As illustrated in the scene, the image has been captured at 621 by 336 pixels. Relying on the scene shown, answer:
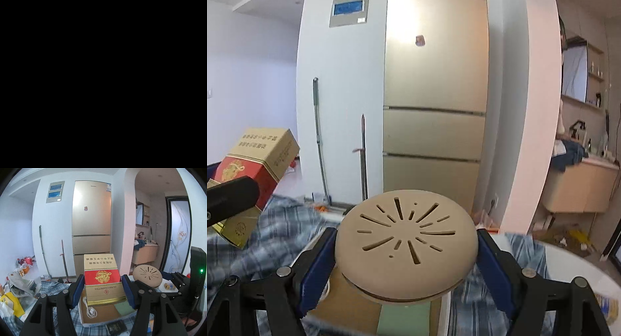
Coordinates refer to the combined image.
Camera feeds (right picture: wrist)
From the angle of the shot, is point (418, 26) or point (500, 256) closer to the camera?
point (500, 256)

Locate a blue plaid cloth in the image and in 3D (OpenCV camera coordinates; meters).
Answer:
(279, 236), at (-0.277, 0.141, 0.336)

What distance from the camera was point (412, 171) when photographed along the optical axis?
109.8 cm

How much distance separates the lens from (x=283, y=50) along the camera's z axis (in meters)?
2.396

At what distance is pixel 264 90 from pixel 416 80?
2742 millimetres

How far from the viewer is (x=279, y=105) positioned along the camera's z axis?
2.647m

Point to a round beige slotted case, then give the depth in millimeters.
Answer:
[407, 253], 92 millimeters

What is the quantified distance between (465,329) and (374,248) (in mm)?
246

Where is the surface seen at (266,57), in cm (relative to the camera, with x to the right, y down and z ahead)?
(-220.0, -173.4, 214.8)

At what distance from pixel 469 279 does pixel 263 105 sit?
3335 millimetres

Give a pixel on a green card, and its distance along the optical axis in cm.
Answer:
(405, 317), 22.9 cm

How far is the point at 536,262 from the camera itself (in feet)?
1.017

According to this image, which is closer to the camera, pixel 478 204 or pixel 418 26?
pixel 418 26

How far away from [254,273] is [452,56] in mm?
1083

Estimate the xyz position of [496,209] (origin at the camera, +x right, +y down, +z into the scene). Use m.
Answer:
(0.606, 0.297, 1.384)

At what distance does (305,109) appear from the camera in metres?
1.551

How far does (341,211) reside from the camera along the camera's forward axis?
1.785 m

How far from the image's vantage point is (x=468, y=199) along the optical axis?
1.116 meters

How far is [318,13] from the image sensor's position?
124.1cm

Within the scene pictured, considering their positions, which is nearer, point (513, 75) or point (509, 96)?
point (513, 75)
